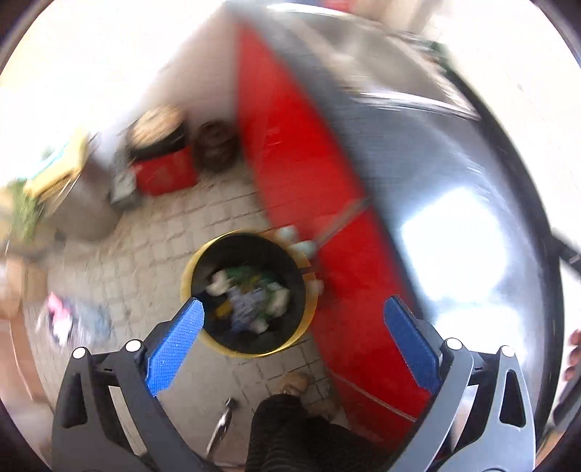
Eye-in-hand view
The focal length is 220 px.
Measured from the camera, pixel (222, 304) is 57 centimetres away.
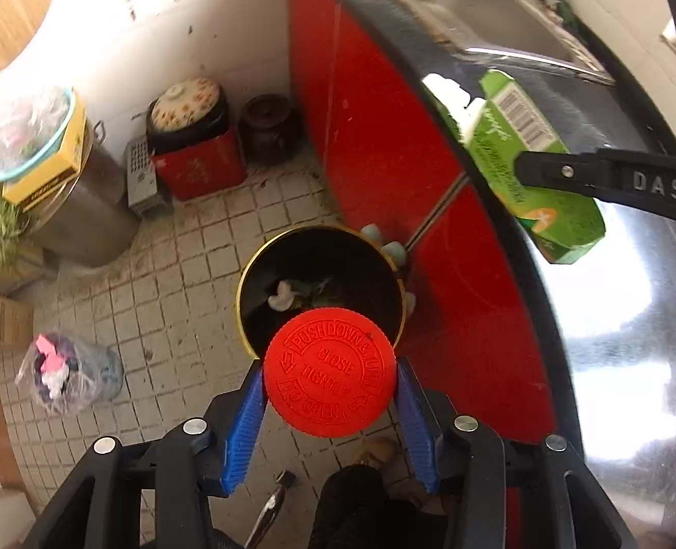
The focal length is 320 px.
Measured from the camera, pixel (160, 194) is 91 centimetres away.
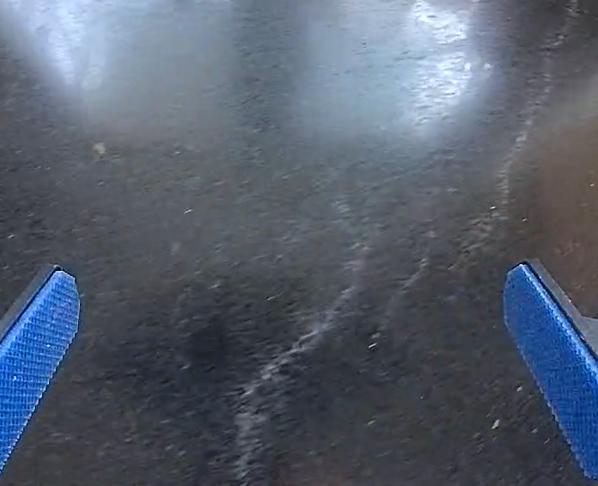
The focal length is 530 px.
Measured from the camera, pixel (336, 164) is 23 centimetres away.
